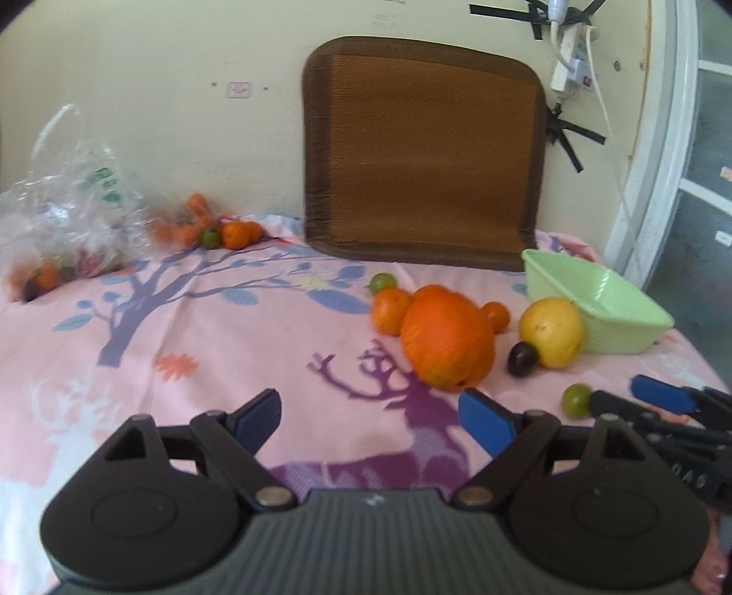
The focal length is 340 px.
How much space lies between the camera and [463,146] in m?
0.447

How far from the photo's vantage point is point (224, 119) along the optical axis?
384 mm

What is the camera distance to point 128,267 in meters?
0.319

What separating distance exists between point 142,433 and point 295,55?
1.562ft

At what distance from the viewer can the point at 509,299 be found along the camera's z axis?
1.243 feet

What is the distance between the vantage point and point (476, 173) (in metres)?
0.471

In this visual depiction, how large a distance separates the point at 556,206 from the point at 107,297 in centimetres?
69.2

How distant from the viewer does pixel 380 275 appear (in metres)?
0.327

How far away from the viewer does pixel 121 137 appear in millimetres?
350

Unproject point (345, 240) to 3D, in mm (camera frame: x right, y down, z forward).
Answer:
(-41, -103, 462)

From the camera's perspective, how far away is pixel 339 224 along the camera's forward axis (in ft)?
1.586

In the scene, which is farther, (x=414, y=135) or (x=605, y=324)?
(x=414, y=135)

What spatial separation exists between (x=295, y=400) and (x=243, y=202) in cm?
36.3

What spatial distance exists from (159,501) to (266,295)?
0.889 feet

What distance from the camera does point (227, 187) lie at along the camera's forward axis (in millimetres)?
440

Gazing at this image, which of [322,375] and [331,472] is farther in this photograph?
[322,375]

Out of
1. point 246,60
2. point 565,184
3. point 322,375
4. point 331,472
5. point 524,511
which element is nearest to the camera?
point 524,511

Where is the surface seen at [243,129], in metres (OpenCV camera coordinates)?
(-0.183, -0.258, 0.399)

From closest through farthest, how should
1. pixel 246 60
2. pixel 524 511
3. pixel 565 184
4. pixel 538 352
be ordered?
pixel 524 511 → pixel 538 352 → pixel 246 60 → pixel 565 184

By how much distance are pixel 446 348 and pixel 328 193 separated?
13.34 inches

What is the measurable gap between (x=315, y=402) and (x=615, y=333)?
0.282 m

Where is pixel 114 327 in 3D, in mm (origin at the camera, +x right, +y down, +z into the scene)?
(-222, 11, 227)

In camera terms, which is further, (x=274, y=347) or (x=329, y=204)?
(x=329, y=204)
